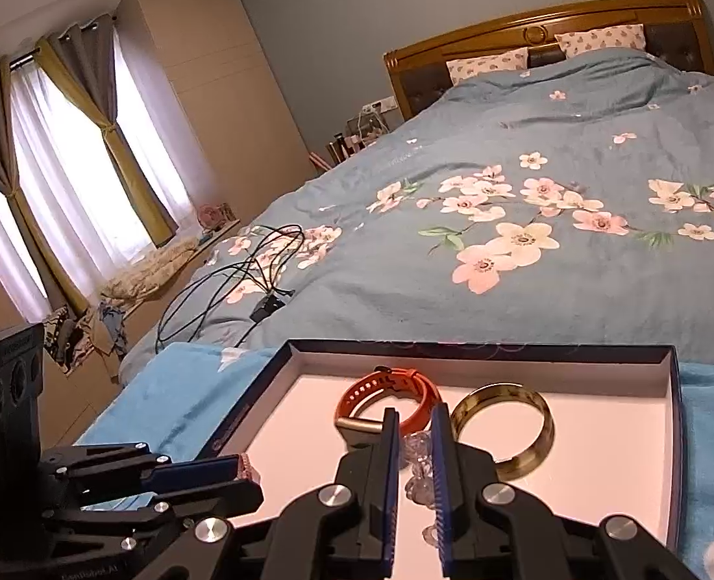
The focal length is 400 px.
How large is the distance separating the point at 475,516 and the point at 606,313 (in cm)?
34.6

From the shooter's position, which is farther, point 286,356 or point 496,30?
point 496,30

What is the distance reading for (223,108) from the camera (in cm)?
241.1

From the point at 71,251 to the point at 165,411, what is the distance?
224.5 centimetres

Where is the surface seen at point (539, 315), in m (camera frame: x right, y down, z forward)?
(0.189, 0.025, 0.382)

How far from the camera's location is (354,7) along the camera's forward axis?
2050mm

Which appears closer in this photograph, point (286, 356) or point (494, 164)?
point (286, 356)

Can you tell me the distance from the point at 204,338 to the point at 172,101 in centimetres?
213.9

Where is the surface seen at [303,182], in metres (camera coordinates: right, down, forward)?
(-0.421, -0.822, 2.963)

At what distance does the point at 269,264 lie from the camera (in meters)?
0.972

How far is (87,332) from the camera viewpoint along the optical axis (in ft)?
5.941

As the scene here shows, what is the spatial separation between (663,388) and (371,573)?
202mm

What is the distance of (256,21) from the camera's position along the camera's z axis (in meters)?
2.436

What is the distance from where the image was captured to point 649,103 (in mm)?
998

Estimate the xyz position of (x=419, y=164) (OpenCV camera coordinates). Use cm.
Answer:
(14.5, -30.6, 92.8)

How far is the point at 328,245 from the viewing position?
2.994 ft

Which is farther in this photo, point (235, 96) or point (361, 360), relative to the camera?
point (235, 96)

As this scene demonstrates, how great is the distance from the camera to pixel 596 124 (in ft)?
2.976

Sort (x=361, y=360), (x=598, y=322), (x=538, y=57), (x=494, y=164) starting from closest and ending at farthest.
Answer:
(x=361, y=360) → (x=598, y=322) → (x=494, y=164) → (x=538, y=57)

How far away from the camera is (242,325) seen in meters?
0.756

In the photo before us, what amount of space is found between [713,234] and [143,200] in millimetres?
2737

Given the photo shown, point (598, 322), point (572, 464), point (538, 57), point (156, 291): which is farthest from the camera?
point (156, 291)

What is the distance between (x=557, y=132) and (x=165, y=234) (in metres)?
2.360
